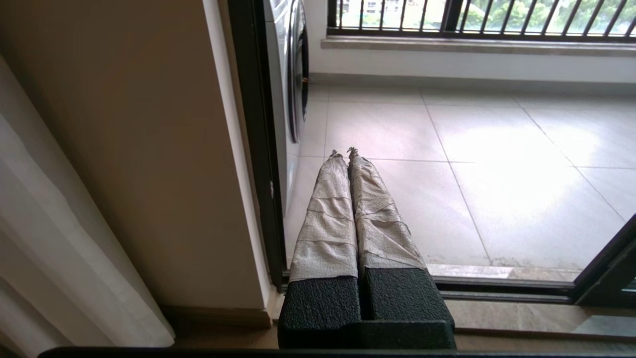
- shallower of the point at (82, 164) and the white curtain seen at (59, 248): the white curtain seen at (59, 248)
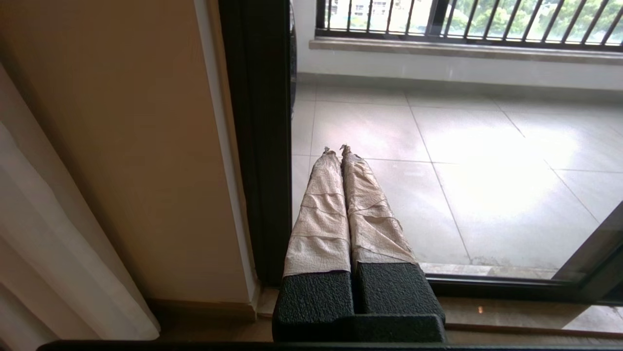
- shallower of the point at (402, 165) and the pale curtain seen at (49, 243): the pale curtain seen at (49, 243)
